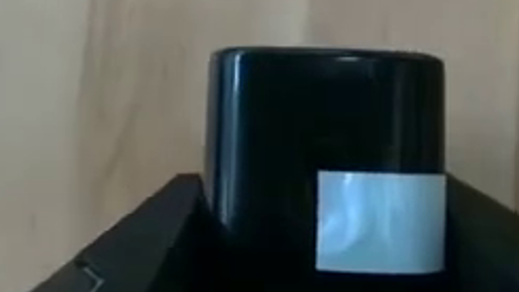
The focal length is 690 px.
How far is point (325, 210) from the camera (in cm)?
8.7
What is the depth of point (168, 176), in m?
0.138
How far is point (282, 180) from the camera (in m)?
0.088
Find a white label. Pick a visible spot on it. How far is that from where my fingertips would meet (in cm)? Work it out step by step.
Where the fingertips would meet: at (329, 212), depth ≈ 11.0 cm
White label: at (380, 210), depth ≈ 8.7 cm
Ahead = object depth - fingertip depth = 8.7 - 11.0 = -2.3 cm
Right of the fingertips ≈ 0.4 cm
Down from the fingertips ≈ -0.4 cm
Straight-line distance = √(ahead² + right² + down²) = √((-2.3)² + 0.4² + (-0.4)²) = 2.4 cm
